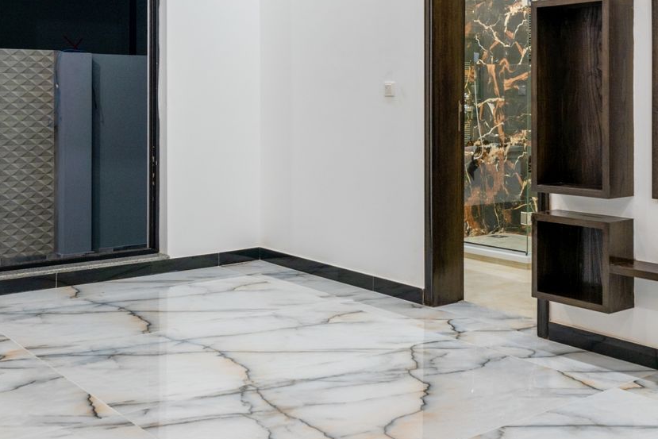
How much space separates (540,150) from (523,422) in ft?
4.25

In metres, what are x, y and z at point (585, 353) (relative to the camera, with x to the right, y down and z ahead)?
(1.09, 0.56, 3.87)

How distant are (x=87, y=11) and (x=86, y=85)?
1.47 ft

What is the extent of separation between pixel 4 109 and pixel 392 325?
95.3 inches

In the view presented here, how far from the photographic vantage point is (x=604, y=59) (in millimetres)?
3512

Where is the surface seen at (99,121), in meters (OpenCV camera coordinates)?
(-1.40, -0.59, 5.05)

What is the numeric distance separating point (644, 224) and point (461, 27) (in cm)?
153

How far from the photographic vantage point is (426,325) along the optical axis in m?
4.24

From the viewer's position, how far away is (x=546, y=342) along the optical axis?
4.01 metres

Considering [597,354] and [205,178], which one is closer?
[597,354]

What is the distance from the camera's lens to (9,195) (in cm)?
472

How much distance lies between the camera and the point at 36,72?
4.72 m

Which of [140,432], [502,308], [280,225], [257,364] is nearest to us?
[140,432]

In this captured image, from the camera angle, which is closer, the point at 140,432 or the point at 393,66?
the point at 140,432

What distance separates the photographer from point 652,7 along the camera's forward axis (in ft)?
11.3

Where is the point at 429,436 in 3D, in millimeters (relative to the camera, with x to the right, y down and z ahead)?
(312, 681, 2870)

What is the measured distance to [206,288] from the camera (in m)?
4.92

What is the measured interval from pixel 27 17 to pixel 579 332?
334 cm

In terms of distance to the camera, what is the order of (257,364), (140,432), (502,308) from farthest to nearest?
(502,308) > (257,364) > (140,432)

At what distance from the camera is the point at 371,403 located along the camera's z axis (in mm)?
3148

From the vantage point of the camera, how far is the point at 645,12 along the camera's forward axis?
3.50 m

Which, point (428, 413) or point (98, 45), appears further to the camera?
point (98, 45)

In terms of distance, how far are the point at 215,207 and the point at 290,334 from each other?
67.7 inches
